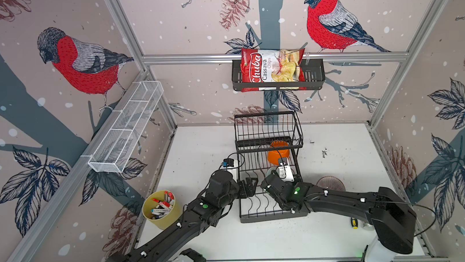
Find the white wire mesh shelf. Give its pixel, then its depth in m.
(142, 101), 0.897 m
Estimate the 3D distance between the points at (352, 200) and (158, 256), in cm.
45.9
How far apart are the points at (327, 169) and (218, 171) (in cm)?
64.3
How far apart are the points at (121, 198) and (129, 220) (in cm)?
11.0
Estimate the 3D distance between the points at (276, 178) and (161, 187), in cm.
62.3
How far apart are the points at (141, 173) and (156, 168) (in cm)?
13.2
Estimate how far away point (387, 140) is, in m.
1.139
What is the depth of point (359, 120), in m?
1.274
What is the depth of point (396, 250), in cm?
47.3
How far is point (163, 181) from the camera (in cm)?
101.1
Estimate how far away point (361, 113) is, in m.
1.224
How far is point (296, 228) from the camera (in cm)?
85.3
